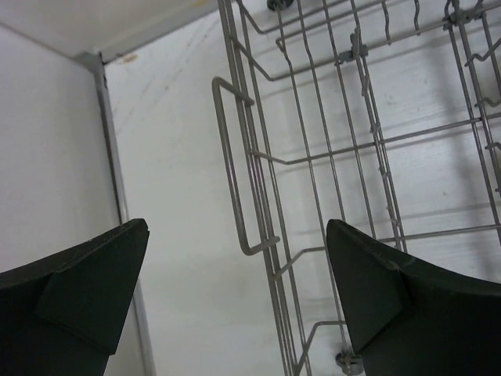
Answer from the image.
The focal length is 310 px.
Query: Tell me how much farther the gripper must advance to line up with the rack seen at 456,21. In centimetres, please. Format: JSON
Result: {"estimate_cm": 25.6}
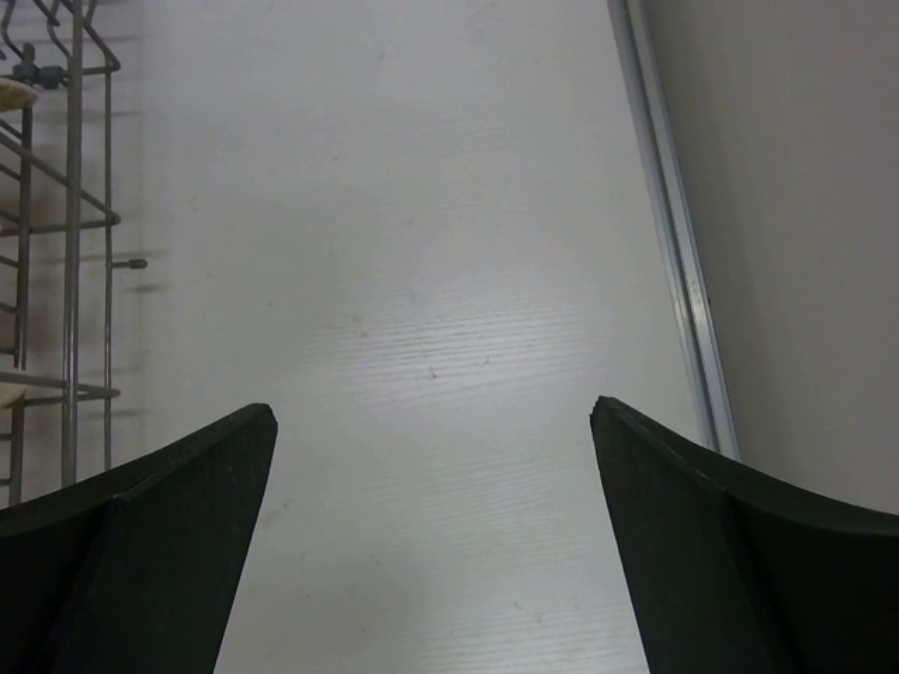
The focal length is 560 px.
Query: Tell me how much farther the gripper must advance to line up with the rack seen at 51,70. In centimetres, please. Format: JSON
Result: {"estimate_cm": 28.5}
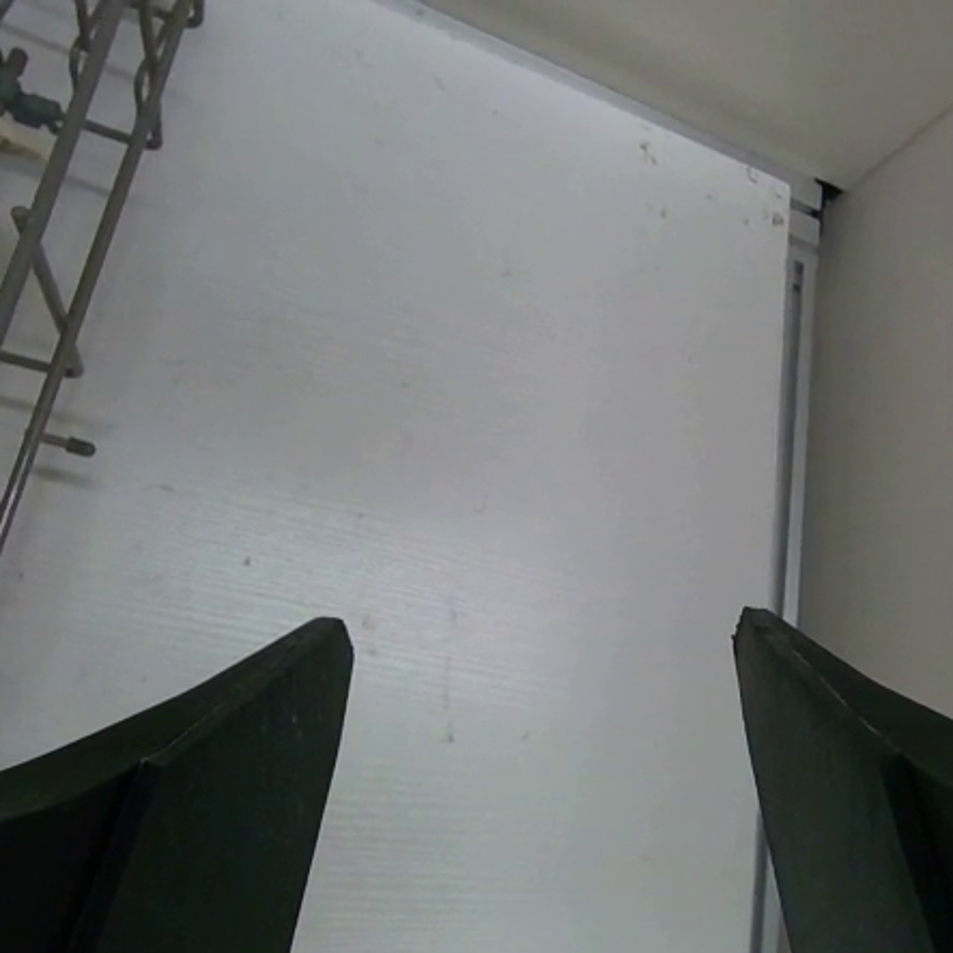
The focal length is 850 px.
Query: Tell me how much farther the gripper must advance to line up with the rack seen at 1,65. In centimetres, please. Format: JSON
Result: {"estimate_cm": 27.7}
